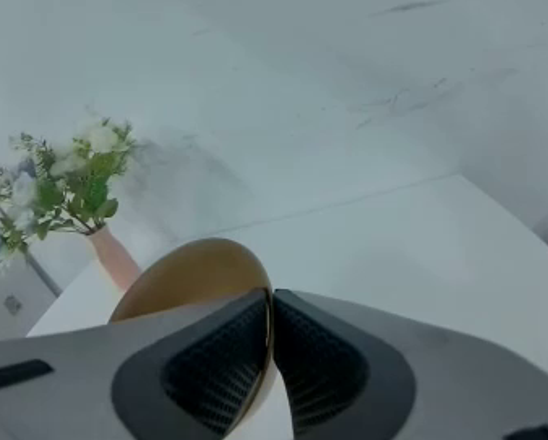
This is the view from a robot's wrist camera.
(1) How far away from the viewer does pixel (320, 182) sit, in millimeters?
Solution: 438 mm
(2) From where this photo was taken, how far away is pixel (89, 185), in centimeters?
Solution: 32.7 cm
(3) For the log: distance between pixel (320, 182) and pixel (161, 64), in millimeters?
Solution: 352 mm
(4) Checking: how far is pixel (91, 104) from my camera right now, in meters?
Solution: 0.382 m
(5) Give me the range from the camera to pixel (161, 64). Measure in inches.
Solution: 13.3 in
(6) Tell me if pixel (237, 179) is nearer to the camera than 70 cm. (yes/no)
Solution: yes
